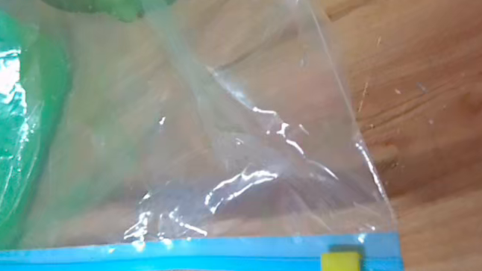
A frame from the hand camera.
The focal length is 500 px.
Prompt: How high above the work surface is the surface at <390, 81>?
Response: It's 0.0in up.

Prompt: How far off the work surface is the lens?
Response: It's 6.6in up.

